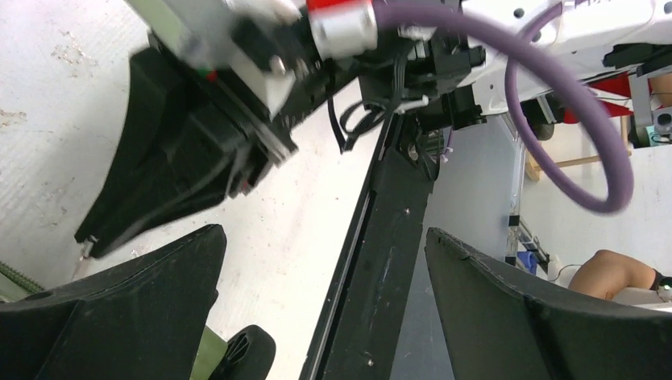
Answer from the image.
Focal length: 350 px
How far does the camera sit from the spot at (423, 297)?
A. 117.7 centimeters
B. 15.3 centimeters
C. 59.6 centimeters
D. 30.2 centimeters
C
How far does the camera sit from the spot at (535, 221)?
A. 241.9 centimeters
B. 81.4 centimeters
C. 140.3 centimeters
A
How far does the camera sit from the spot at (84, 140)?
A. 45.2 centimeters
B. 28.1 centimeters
B
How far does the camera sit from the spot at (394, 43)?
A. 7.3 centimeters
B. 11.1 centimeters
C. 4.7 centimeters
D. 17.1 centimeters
D
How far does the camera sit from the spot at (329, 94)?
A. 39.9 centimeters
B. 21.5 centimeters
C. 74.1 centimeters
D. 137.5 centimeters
B
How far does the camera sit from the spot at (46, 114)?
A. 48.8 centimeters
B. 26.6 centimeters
B
